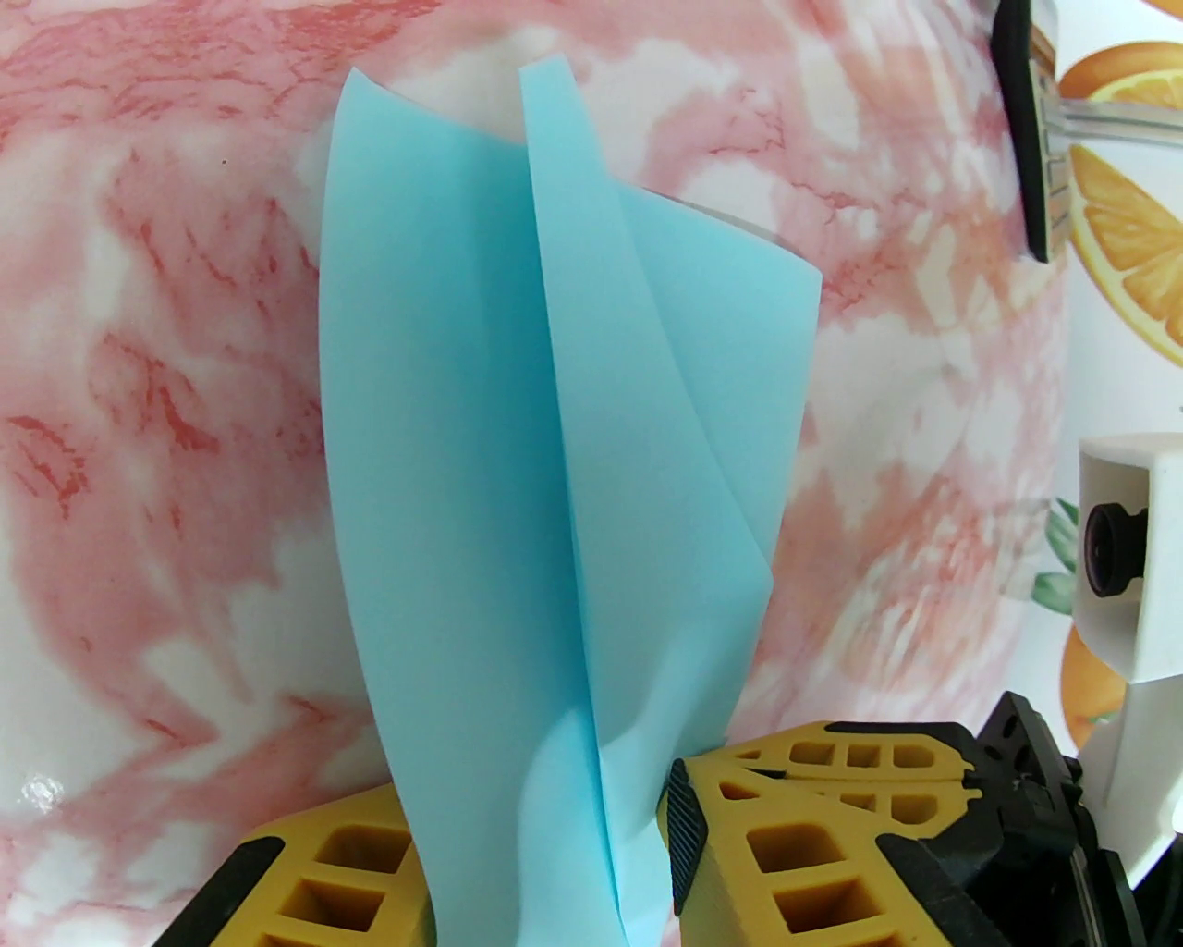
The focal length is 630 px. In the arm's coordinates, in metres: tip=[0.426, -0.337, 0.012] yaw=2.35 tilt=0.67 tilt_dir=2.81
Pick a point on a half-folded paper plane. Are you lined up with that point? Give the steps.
Half-folded paper plane: at (554, 444)
Where the gripper would land, going straight down: (540, 765)
Offset right in the image: about 0.004 m
Offset up in the image: about 0.050 m
Image right, in the arm's axes = (cos(yaw), sin(yaw)) = (cos(2.35), sin(2.35)) = (-0.703, 0.711)
Image up, in the arm's axes = (-sin(yaw), cos(yaw)) = (-0.711, -0.703)
Move = offset right * image right + offset up * image up = 0.004 * (-0.703, 0.711) + 0.050 * (-0.711, -0.703) = (-0.038, -0.032) m
New position = tip + move = (0.426, -0.337) + (-0.038, -0.032) = (0.388, -0.369) m
Distance to move = sqrt((-0.038)^2 + (-0.032)^2) = 0.050 m
Lined up (within 0.02 m)? 0.050 >= 0.02, so no
